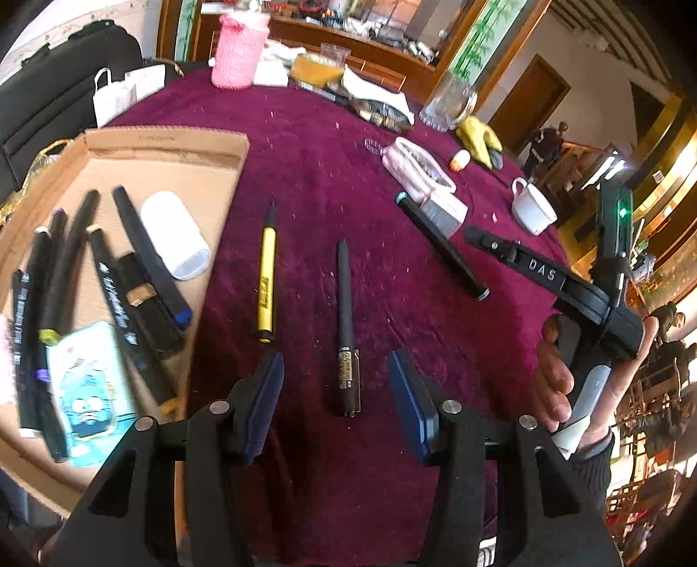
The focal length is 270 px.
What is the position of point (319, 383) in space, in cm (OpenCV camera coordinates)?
(-1.0, 6.2, 16.5)

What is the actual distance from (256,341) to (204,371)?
0.129ft

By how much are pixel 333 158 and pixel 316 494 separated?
12.92 inches

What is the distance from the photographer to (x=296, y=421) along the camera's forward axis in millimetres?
148

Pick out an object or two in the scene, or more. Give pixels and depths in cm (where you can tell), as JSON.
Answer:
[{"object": "pink knitted holder", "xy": [239, 52]}, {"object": "long black marker", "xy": [440, 248], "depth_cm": 26.6}, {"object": "dark pen", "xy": [346, 327], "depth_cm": 18.0}, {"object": "maroon table", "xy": [348, 174], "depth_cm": 28.9}, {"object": "blue cartoon card", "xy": [87, 392]}, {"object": "yellow pen", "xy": [267, 284], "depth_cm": 18.1}]

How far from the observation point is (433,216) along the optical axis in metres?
0.28

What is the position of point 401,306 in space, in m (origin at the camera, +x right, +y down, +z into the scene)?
(0.055, 0.016, 0.218)

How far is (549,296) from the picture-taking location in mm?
330

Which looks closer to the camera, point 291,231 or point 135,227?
point 135,227

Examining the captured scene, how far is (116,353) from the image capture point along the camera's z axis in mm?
106

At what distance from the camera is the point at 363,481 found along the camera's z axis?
13.8 cm

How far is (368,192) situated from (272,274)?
0.16 metres

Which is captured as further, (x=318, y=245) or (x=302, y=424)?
(x=318, y=245)

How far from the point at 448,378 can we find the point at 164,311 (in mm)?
211

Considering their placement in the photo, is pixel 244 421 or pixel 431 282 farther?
pixel 431 282

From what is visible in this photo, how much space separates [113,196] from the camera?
0.518ft

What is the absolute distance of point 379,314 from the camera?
0.21 metres

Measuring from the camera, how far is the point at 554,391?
5.53 inches
